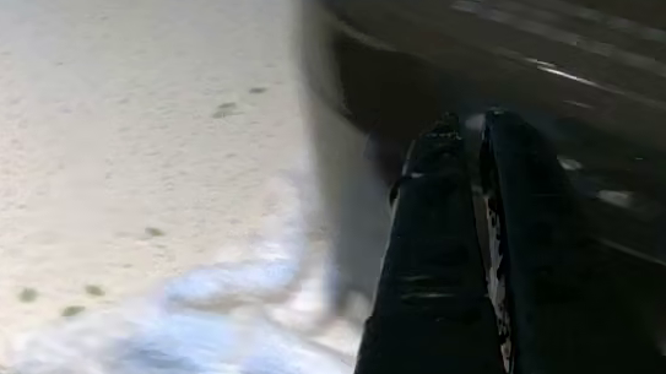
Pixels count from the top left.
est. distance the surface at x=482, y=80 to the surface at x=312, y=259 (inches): 7.5
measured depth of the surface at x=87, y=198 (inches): 17.8
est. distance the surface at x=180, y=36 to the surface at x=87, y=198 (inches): 6.0
